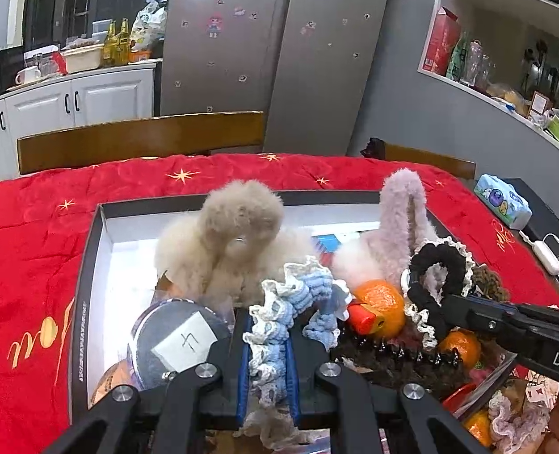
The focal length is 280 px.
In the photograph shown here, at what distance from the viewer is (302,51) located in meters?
0.932

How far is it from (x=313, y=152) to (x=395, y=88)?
1.650 ft

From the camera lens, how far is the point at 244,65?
0.905 m

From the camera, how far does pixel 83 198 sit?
0.231 m

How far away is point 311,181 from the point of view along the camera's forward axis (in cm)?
33.4

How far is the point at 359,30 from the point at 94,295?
4.217 feet

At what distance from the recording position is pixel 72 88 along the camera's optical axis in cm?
94.2

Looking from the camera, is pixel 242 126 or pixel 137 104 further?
pixel 137 104

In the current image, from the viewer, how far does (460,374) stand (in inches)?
4.48

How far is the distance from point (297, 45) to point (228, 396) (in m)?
1.142

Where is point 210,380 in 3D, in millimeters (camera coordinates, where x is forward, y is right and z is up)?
(70, -20, -45)

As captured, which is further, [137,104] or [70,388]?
[137,104]

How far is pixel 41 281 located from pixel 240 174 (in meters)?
0.237

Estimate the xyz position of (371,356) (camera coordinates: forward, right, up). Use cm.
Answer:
(12.8, 5.0, -6.8)

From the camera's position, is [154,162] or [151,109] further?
[151,109]

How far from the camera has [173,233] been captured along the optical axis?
0.460ft

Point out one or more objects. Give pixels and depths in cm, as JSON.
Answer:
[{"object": "black scrunchie", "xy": [433, 261], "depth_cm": 16.6}, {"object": "shallow black-rimmed box", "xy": [86, 297], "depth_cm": 12.3}, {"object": "blue-and-white crochet scrunchie", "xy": [305, 293], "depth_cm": 10.6}, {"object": "beige fluffy clip", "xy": [229, 225], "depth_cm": 11.1}]

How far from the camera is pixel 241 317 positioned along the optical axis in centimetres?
10.7
